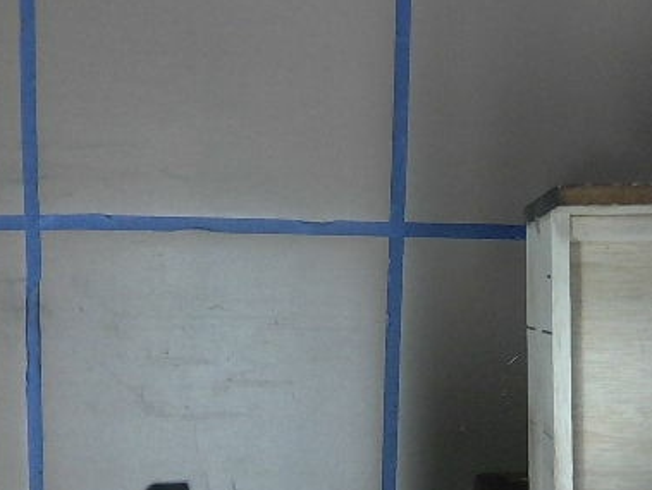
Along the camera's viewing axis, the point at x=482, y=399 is 53.0 centimetres out.
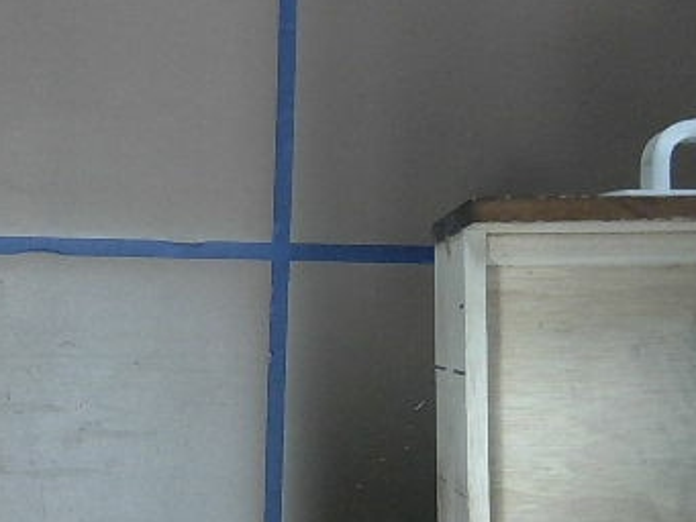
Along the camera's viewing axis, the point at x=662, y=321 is 43.2 centimetres out.
